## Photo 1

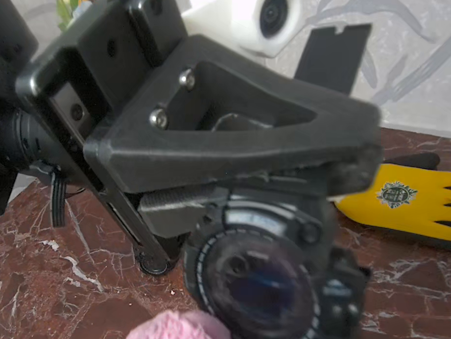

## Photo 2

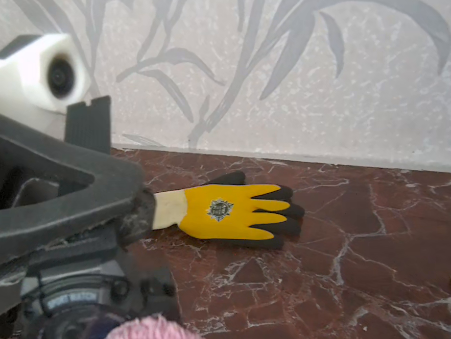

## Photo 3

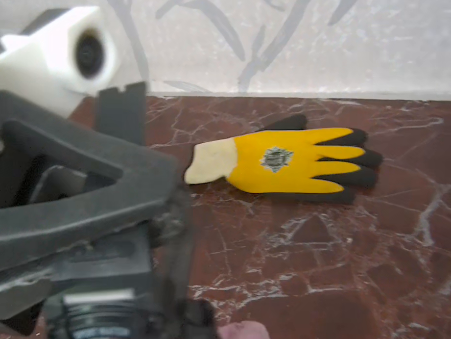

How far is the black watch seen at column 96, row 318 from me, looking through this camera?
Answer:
From where the picture was taken, the black watch seen at column 96, row 318 is about 7.6 cm away.
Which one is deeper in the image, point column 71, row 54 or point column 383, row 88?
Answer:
Of point column 383, row 88 and point column 71, row 54, the camera is farther from point column 383, row 88.
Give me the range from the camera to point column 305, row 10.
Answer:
Point column 305, row 10 sits 55.0 cm from the camera.
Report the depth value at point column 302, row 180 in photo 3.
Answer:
Point column 302, row 180 in photo 3 lies at roughly 45.7 cm from the camera.
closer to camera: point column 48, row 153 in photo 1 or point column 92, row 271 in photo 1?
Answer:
Of point column 48, row 153 in photo 1 and point column 92, row 271 in photo 1, the camera is closer to point column 48, row 153 in photo 1.
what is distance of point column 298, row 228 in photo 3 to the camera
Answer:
The depth of point column 298, row 228 in photo 3 is 43.4 cm.
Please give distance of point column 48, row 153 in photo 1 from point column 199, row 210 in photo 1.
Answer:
Point column 48, row 153 in photo 1 and point column 199, row 210 in photo 1 sit about 8.3 cm from each other.
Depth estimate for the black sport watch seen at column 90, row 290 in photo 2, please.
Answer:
As far as I can tell, the black sport watch seen at column 90, row 290 in photo 2 is 8.6 cm from the camera.
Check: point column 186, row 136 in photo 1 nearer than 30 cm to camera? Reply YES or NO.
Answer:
YES
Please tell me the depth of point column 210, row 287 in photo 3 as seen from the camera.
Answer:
The estimated depth of point column 210, row 287 in photo 3 from the camera is 39.0 cm.
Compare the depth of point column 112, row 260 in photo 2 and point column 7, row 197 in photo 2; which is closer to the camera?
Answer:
Depth-wise, of point column 112, row 260 in photo 2 and point column 7, row 197 in photo 2, the nearer is point column 112, row 260 in photo 2.
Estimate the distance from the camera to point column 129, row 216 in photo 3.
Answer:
As far as I can tell, point column 129, row 216 in photo 3 is 8.4 cm from the camera.
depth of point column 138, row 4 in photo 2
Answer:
Point column 138, row 4 in photo 2 has a depth from the camera of 56.4 cm.
